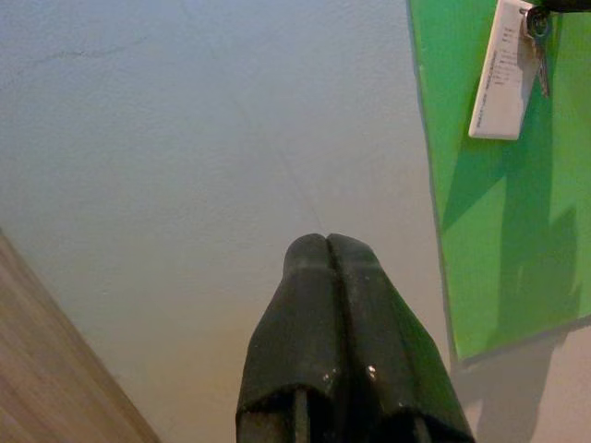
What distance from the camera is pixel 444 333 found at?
0.344 metres

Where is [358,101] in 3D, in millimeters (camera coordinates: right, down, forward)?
(40, -81, 248)

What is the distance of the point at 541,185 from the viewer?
0.945 feet

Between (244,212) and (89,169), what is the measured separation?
0.105m

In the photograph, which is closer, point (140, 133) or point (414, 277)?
point (140, 133)

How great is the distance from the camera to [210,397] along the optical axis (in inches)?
13.23

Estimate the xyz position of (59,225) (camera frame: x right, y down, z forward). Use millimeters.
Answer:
(-164, 2, 253)

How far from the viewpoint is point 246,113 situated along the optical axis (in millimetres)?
242

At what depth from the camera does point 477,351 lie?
1.172ft

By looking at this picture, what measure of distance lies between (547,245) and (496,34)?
0.596 ft

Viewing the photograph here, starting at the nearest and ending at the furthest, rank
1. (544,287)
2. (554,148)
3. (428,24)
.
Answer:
1. (428,24)
2. (554,148)
3. (544,287)

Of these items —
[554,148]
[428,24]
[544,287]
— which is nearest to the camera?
[428,24]

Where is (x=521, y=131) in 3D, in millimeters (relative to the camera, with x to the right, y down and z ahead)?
(159, -66, 265)

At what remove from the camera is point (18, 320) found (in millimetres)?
437

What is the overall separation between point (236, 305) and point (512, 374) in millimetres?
299

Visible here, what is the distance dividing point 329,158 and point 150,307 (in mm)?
180

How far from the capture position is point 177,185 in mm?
255

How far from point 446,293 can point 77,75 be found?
31.7 cm

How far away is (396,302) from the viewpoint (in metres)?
0.069

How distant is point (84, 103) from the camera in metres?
0.225

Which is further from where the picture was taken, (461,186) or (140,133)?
(461,186)

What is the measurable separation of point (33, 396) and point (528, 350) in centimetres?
60.1
